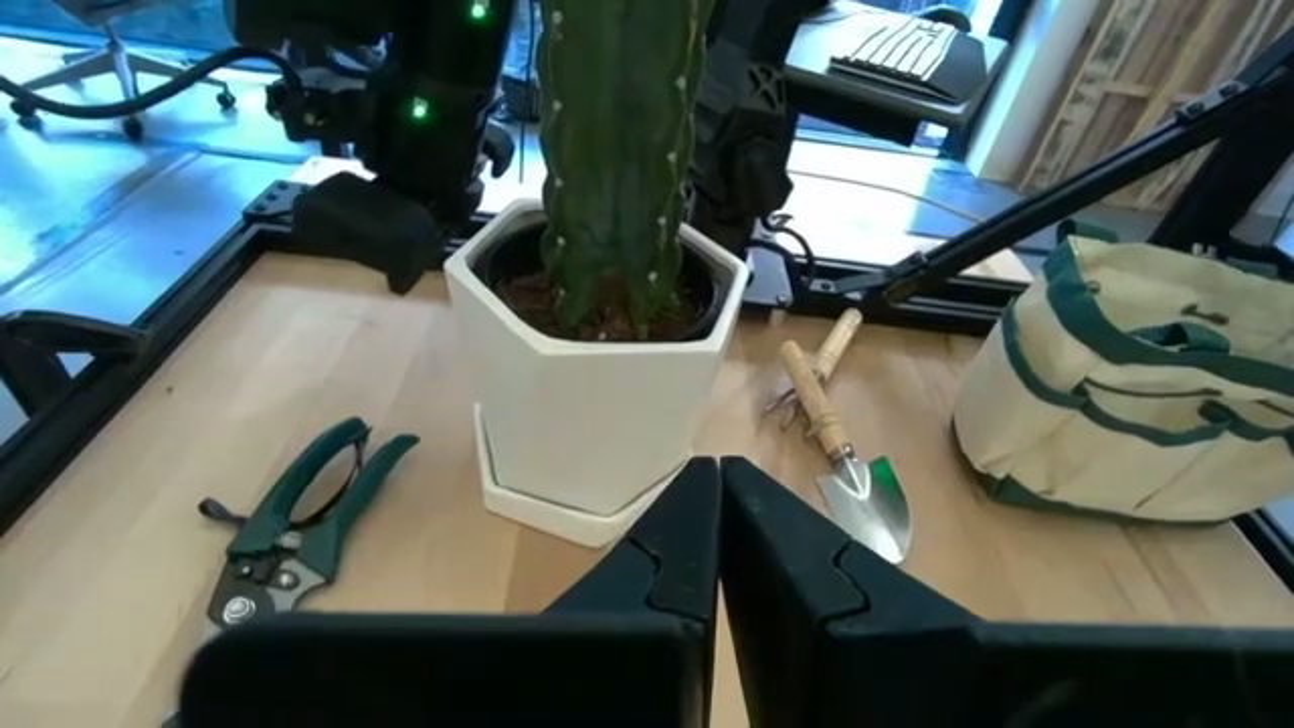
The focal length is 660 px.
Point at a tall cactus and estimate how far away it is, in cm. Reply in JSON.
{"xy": [621, 47], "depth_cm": 23.0}
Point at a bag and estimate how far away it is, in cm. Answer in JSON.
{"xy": [1125, 407], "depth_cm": 34.4}
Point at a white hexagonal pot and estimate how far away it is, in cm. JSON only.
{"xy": [591, 407], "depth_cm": 28.3}
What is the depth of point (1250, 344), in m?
0.385
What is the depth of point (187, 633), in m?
0.288
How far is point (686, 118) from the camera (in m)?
0.253
